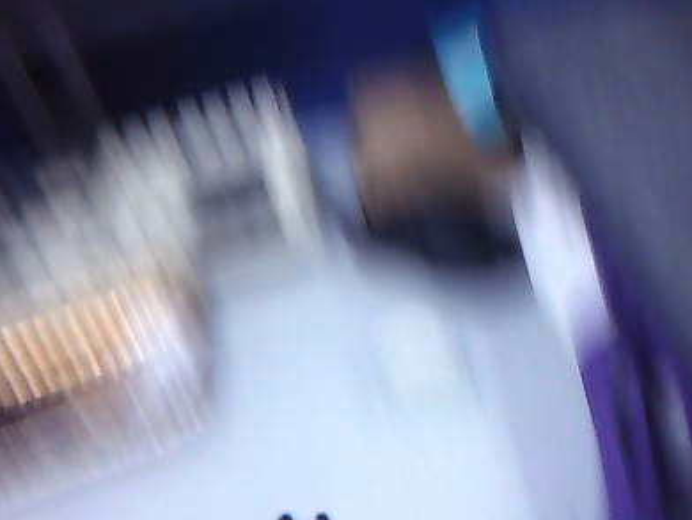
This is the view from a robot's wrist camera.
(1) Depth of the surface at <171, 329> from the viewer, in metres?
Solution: The camera is 0.485 m from the surface at <171, 329>.
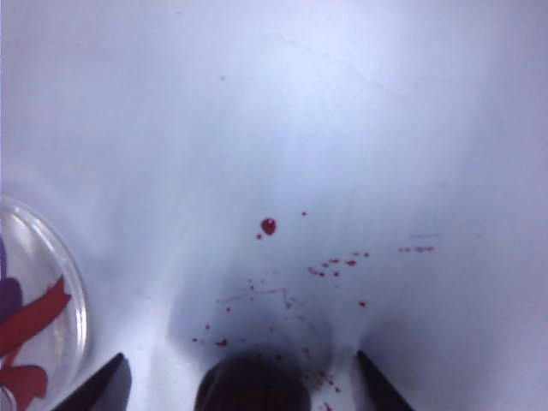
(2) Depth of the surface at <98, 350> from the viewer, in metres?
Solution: The camera is 0.120 m from the surface at <98, 350>.
